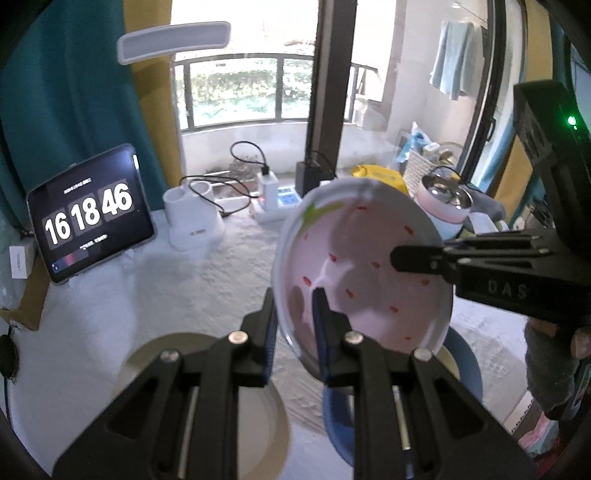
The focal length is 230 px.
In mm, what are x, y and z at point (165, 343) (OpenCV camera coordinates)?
(-140, 115, 199)

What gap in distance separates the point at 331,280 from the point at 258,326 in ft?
0.243

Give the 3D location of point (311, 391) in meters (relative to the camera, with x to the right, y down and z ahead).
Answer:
(0.019, 0.169, 0.208)

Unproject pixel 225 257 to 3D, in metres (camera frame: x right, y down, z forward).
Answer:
(-0.108, 0.031, 0.346)

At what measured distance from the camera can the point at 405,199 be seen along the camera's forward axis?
0.130m

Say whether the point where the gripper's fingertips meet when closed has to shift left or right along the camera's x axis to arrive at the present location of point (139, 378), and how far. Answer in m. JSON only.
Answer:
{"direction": "left", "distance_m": 0.051}

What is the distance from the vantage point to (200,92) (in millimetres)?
410

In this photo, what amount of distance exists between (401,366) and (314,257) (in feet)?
0.290

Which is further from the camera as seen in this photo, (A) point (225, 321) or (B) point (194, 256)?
(B) point (194, 256)

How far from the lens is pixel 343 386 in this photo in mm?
67

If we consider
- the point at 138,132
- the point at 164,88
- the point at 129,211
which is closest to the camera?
the point at 164,88

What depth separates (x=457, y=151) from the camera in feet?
3.066

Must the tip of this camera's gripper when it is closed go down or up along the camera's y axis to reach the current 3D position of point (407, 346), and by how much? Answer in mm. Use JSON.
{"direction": "down", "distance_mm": 36}

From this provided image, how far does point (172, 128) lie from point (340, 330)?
390 mm

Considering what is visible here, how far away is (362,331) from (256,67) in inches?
21.77

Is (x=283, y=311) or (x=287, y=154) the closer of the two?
(x=283, y=311)

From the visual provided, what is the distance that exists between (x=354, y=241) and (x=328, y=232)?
22 millimetres

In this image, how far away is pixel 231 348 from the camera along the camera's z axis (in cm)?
7.2

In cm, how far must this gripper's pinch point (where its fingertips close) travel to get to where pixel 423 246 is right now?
9.4

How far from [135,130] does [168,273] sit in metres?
0.240

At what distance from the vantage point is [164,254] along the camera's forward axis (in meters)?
0.335

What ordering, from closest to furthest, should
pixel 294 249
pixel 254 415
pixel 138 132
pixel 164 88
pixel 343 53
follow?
1. pixel 294 249
2. pixel 254 415
3. pixel 164 88
4. pixel 138 132
5. pixel 343 53

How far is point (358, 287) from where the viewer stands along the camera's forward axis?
15.1cm

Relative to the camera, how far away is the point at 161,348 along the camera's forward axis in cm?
19.7

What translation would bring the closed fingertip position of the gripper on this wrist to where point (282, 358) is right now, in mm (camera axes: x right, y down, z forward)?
(-13, 105, 106)

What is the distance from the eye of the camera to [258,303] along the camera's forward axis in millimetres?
292

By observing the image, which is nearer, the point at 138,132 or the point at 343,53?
the point at 138,132
